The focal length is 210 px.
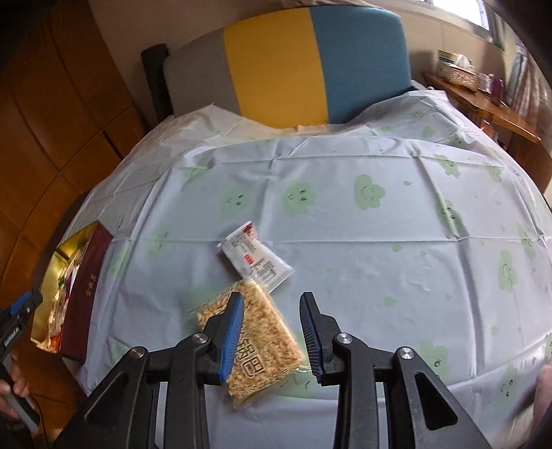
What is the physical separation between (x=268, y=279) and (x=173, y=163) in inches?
15.66

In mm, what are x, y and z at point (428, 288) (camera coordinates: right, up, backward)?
(165, -50, -174)

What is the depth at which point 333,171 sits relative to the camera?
0.30m

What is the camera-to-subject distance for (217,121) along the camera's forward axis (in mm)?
699

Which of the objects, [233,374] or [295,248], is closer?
[233,374]

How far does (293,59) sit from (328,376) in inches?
36.48

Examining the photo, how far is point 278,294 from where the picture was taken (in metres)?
0.21

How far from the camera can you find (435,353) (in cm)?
13.5

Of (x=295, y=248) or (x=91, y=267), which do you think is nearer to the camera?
(x=295, y=248)

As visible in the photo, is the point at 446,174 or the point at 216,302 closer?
the point at 216,302

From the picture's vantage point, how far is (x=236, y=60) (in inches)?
25.26

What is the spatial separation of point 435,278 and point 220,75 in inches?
39.64

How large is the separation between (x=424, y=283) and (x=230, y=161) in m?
0.36

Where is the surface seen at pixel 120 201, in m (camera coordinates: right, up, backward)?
(-0.386, 0.102, -0.435)

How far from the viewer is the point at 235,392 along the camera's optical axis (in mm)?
147

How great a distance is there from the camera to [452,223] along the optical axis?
20.3 centimetres

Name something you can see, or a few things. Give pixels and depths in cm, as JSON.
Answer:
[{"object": "puffed-rice bar", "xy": [255, 342], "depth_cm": 16.7}]

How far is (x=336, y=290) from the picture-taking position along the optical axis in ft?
0.67
